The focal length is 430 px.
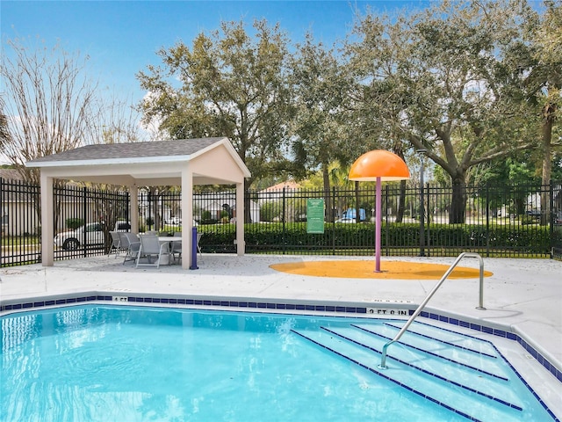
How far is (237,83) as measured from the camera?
21266 mm

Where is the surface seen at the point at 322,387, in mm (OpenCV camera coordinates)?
(460, 1943, 4746)

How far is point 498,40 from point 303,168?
11.0 metres

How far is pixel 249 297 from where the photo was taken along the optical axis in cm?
773

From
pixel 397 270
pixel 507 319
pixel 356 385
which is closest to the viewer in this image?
pixel 356 385

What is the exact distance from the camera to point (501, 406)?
4176mm

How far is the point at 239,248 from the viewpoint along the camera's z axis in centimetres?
1581

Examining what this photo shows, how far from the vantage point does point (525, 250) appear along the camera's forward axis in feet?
48.2

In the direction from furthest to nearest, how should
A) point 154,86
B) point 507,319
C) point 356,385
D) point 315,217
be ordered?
point 154,86 → point 315,217 → point 507,319 → point 356,385

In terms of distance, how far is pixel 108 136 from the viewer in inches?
816

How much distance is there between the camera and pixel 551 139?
21078mm

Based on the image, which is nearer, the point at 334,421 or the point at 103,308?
the point at 334,421

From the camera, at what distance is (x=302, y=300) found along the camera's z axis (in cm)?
745

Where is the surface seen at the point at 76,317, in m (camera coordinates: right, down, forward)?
(-3.55, 1.85, 7.47)

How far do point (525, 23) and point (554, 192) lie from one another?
27.7 feet

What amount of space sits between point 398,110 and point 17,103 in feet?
49.6

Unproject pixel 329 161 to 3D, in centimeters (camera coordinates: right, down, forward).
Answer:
(276, -281, 2436)

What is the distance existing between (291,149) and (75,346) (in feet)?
61.2

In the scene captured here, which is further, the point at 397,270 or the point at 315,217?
the point at 315,217

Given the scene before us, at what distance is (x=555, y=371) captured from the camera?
4473mm

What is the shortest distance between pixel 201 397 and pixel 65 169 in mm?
10156

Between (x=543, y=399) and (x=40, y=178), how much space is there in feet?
43.5
